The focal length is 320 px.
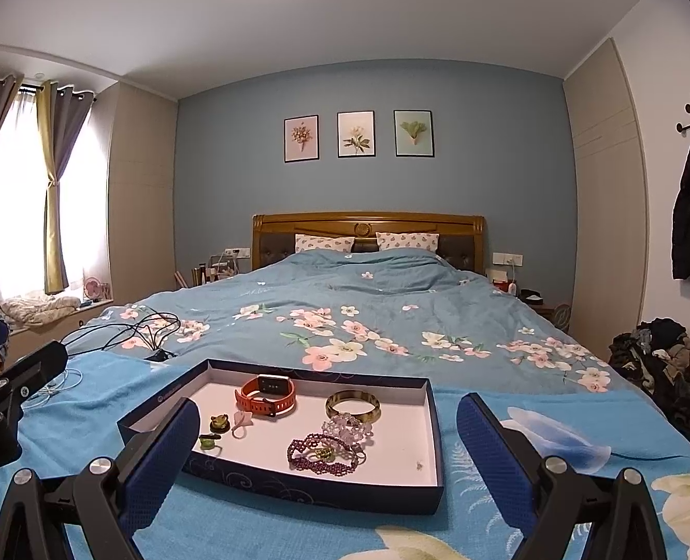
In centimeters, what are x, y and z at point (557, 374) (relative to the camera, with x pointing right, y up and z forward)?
(49.1, -20.1, 58.9)

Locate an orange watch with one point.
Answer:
(267, 395)

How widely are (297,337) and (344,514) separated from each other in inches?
20.64

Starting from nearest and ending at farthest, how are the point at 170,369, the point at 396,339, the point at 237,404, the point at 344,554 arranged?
1. the point at 344,554
2. the point at 237,404
3. the point at 170,369
4. the point at 396,339

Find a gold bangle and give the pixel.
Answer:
(352, 404)

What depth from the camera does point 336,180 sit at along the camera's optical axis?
242.2cm

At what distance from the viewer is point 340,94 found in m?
2.312

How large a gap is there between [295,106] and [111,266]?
6.563 ft

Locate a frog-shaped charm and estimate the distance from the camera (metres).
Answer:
[220, 422], 0.290 metres

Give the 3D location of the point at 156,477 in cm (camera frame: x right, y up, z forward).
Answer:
(-5.2, -5.4, 6.4)

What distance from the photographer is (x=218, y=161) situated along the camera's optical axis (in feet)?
8.529

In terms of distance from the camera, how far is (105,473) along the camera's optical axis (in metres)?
0.050

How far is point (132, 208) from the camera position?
2.224 metres

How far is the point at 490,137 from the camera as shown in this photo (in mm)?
2129

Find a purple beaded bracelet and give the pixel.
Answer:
(322, 454)

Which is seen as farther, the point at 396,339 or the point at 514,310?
the point at 514,310

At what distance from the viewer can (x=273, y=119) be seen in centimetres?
244.8

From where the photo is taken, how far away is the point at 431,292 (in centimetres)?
158.0

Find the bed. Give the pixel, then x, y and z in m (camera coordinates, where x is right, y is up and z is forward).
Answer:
(377, 316), at (0.106, -0.118, 1.031)

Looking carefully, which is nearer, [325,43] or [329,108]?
[325,43]

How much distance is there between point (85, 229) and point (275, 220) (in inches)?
66.53

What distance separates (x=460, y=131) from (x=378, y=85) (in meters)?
0.741
